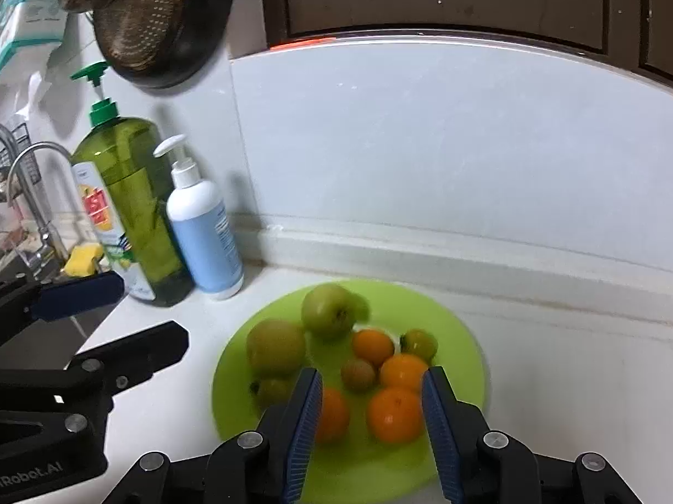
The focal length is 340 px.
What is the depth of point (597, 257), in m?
0.30
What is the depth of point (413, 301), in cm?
32.2
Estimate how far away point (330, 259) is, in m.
0.38
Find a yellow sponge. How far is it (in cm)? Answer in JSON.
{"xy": [84, 257], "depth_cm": 44.3}
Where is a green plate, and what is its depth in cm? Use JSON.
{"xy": [359, 470], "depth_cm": 20.7}
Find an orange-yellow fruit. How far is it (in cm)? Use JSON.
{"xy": [371, 344], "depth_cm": 26.9}
